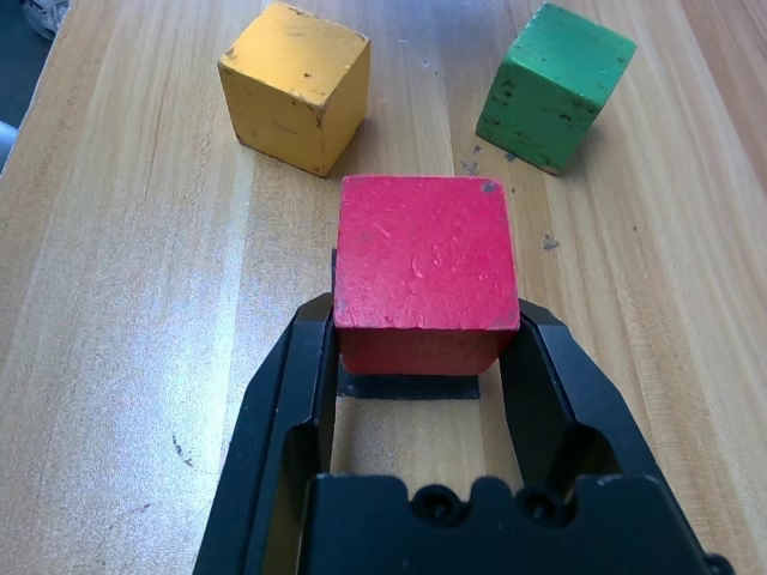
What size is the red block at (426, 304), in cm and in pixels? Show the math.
Physical size ≈ 5.1 cm
Edges: (426, 373), (428, 177)
Size in the image = √((428 - 426)² + (373 - 177)²) = 196 px
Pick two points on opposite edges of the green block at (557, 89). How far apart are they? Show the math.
Physical size ≈ 3.8 cm
Edges: (504, 60), (598, 112)
Size in the image = √((598 - 504)² + (112 - 60)²) = 107 px
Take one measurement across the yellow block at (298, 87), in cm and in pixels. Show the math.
Physical size ≈ 5.7 cm
Edges: (224, 56), (363, 114)
Size in the image = √((363 - 224)² + (114 - 56)²) = 151 px
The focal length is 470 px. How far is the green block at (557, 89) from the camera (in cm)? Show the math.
Distance from the camera = focal length · physical size / size in the image = 470 · 3.8 / 107 = 16.7 cm
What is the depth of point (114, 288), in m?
0.161
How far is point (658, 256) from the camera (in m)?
0.185
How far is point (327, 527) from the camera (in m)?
0.056
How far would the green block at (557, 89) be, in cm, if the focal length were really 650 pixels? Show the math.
Distance from the camera = focal length · physical size / size in the image = 650 · 3.8 / 107 = 23.1 cm
